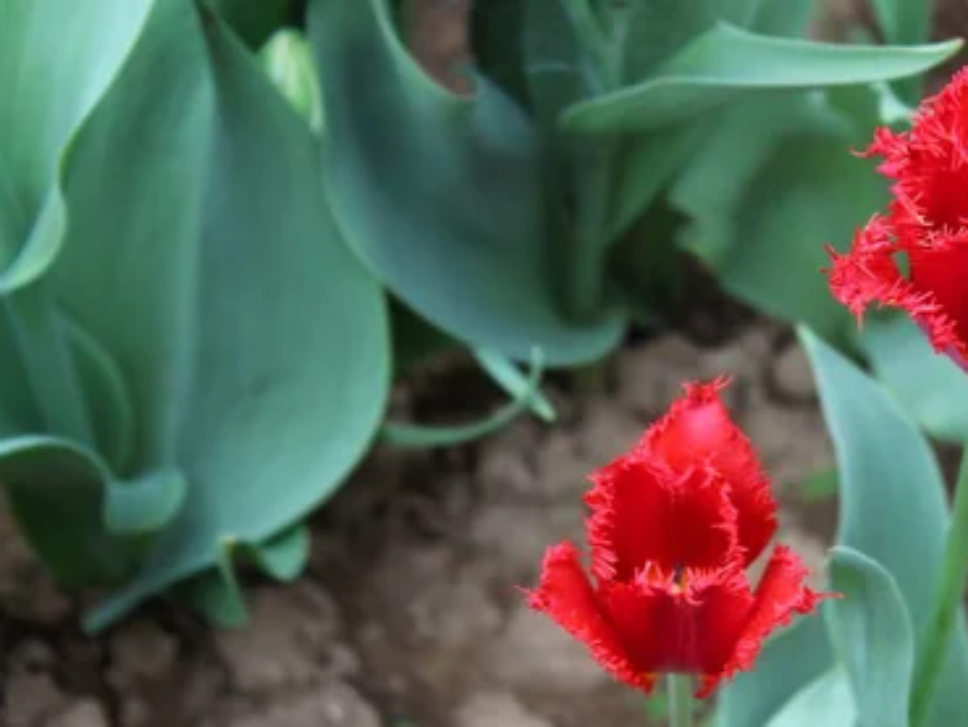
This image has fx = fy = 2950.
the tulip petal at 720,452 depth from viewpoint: 0.54m
